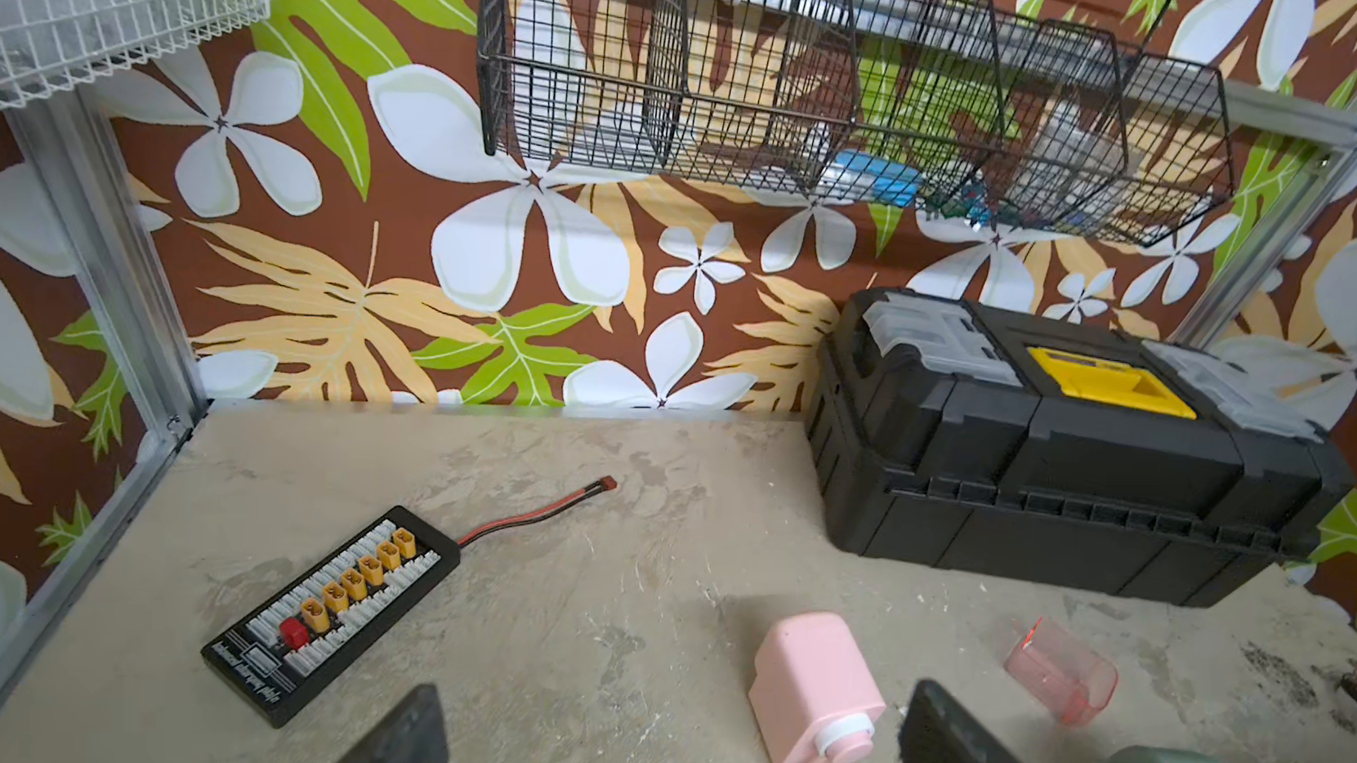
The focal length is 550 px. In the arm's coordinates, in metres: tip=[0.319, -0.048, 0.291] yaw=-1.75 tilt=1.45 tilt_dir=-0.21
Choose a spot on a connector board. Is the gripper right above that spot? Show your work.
Connector board: pixel (329, 609)
Where the gripper would land: below the picture
Error right in the picture ≈ -0.192 m
Error up in the picture ≈ 0.183 m
Picture right, in the arm's axes = (cos(yaw), sin(yaw)) = (cos(-1.75), sin(-1.75)) = (-0.178, -0.984)
Picture up, in the arm's axes = (-sin(yaw), cos(yaw)) = (0.984, -0.178)
Move = error right * picture right + error up * picture up = -0.192 * (-0.178, -0.984) + 0.183 * (0.984, -0.178) = (0.214, 0.156) m
Goal = tip + move = (0.319, -0.048) + (0.214, 0.156) = (0.533, 0.108) m
Distance to move = sqrt(0.214^2 + 0.156^2) = 0.265 m
Lined up (within 0.02 m)? 0.265 >= 0.02, so no
